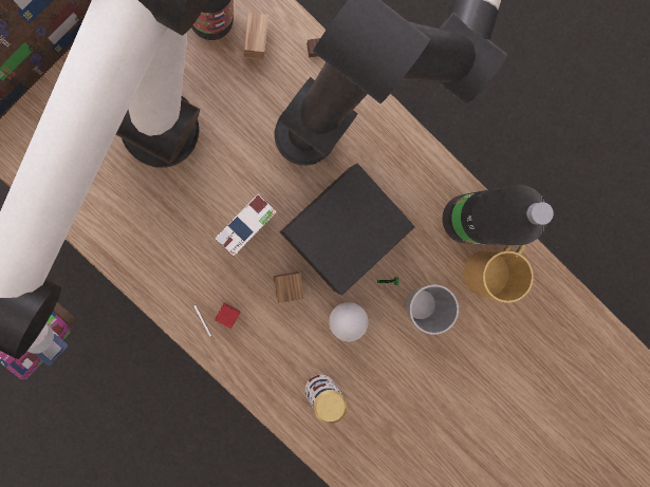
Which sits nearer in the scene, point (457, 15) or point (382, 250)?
point (457, 15)

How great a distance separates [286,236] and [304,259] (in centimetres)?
9.3

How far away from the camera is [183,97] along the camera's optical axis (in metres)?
1.188

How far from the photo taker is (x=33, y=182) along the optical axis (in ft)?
2.417

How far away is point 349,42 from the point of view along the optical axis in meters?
0.693

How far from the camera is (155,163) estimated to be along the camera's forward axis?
3.874 ft

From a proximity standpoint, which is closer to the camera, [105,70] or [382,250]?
[105,70]

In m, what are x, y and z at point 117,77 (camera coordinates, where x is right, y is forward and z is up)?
(-0.204, 0.696, 0.164)

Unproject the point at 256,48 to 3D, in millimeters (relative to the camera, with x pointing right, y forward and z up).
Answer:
(-114, 1182, 324)

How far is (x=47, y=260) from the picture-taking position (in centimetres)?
79.2

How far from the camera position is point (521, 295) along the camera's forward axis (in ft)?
3.946

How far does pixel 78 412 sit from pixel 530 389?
4.184ft

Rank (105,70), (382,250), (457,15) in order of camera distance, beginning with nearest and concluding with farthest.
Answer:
1. (105,70)
2. (457,15)
3. (382,250)

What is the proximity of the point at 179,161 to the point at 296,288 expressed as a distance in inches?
11.47

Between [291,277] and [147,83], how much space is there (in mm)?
444

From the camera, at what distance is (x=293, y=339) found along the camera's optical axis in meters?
1.249

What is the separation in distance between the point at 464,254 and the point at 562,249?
989 mm

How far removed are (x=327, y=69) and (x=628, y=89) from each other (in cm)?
167.2

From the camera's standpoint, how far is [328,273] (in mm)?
1168

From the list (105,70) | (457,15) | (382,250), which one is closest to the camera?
(105,70)

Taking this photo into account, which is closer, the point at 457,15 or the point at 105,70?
the point at 105,70

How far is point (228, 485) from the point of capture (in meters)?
2.043

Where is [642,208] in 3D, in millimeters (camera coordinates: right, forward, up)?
(945, 2197, 104)
